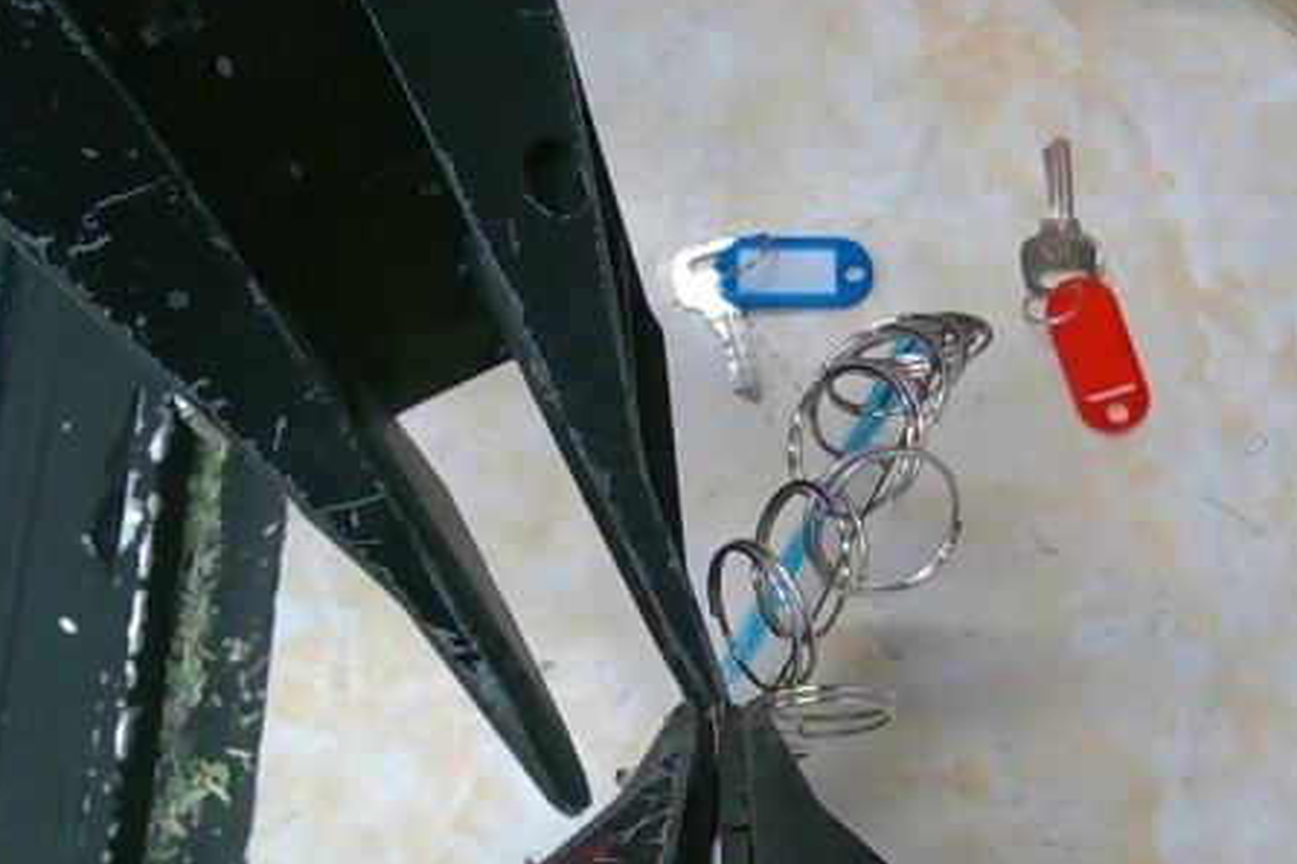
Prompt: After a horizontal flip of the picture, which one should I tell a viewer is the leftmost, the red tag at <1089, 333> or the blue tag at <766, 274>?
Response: the red tag

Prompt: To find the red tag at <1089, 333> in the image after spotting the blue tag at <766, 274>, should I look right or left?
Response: right

